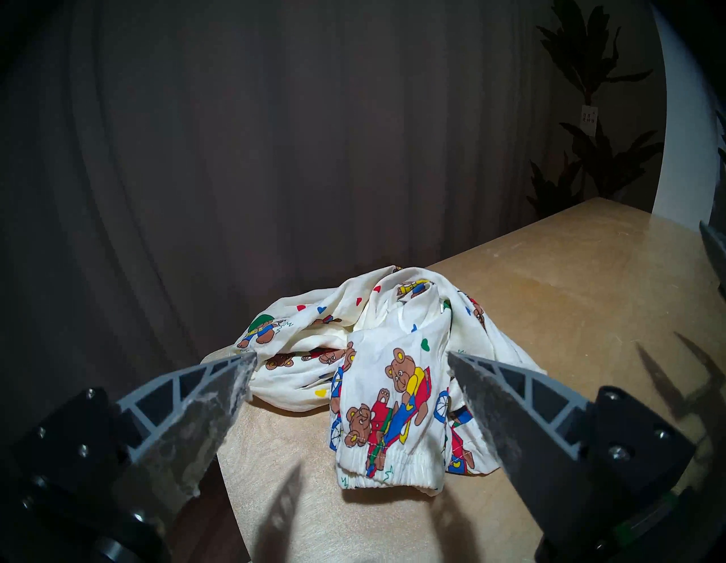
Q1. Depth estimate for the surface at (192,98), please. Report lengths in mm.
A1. 585

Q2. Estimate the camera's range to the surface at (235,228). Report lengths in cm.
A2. 75.9

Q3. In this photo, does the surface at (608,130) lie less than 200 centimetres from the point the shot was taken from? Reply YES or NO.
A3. YES.

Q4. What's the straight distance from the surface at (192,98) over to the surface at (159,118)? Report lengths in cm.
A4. 9.3

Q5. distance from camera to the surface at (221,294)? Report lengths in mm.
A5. 808

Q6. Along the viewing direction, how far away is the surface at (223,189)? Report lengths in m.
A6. 0.704

